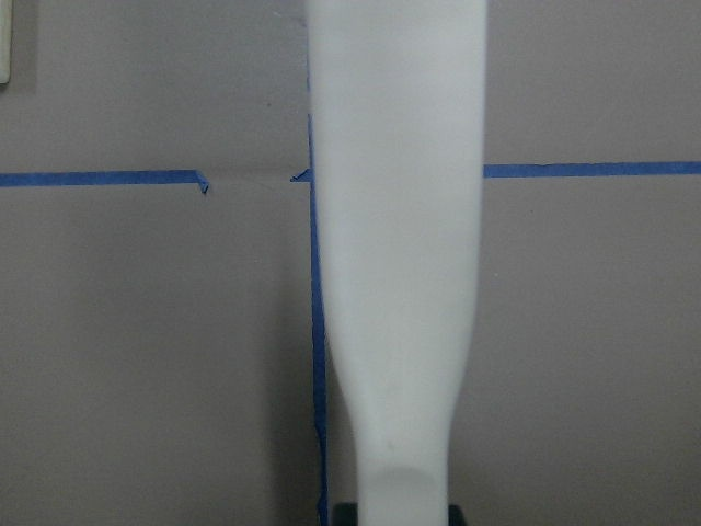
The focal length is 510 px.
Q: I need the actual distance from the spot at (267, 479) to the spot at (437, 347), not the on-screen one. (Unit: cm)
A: roughly 30.2 centimeters
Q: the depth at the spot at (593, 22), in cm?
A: Depth: 38.5 centimeters.
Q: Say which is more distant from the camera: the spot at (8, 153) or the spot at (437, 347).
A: It would be the spot at (8, 153).
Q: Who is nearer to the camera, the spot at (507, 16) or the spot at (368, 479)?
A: The spot at (368, 479), by the look of it.
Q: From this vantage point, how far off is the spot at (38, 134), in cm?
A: Close to 37.5 centimeters.
